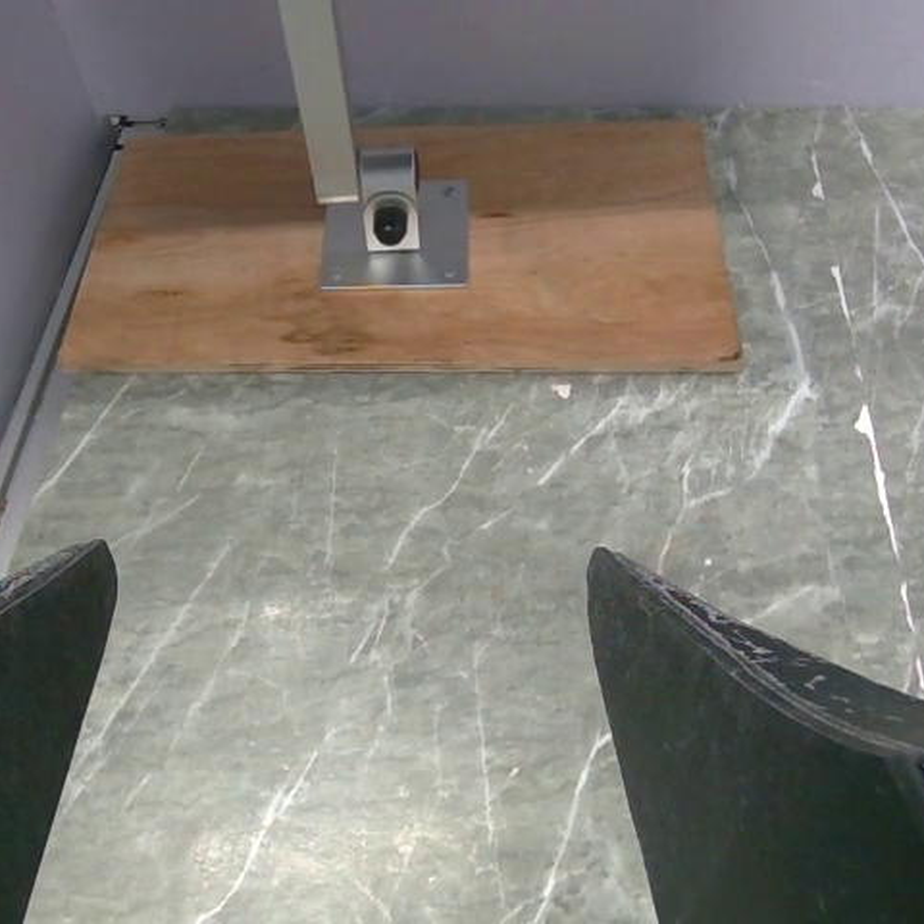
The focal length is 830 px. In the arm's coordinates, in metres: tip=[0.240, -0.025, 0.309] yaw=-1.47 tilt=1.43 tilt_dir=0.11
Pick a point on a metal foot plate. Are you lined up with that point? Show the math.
Metal foot plate: at (432, 268)
Where the gripper would land if it went straight down: (404, 821)
Gap right in the picture ≈ 0.021 m
Gap up in the picture ≈ 0.344 m
Picture right, in the arm's axes = (cos(yaw), sin(yaw)) = (cos(-1.47), sin(-1.47)) = (0.101, -0.995)
Picture up, in the arm's axes = (-sin(yaw), cos(yaw)) = (0.995, 0.101)
Move = gap right · picture right + gap up · picture up = 0.021 · (0.101, -0.995) + 0.344 · (0.995, 0.101) = (0.344, 0.014) m
New position = tip + move = (0.240, -0.025) + (0.344, 0.014) = (0.584, -0.011) m
Length of the move = √(0.344² + 0.014²) = 0.344 m
Lined up (within 0.02 m)? 0.344 ≥ 0.02, so no
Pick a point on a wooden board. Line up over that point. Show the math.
Wooden board: at (595, 297)
Where the gripper would land if it went straight down: (404, 821)
Gap right in the picture ≈ 0.126 m
Gap up in the picture ≈ 0.314 m
Picture right, in the arm's axes = (cos(yaw), sin(yaw)) = (cos(-1.47), sin(-1.47)) = (0.101, -0.995)
Picture up, in the arm's axes = (-sin(yaw), cos(yaw)) = (0.995, 0.101)
Move = gap right · picture right + gap up · picture up = 0.126 · (0.101, -0.995) + 0.314 · (0.995, 0.101) = (0.325, -0.094) m
New position = tip + move = (0.240, -0.025) + (0.325, -0.094) = (0.565, -0.119) m
Length of the move = √(0.325² + (-0.094)²) = 0.338 m
Lined up before the move (within 0.02 m)? 0.338 ≥ 0.02, so no
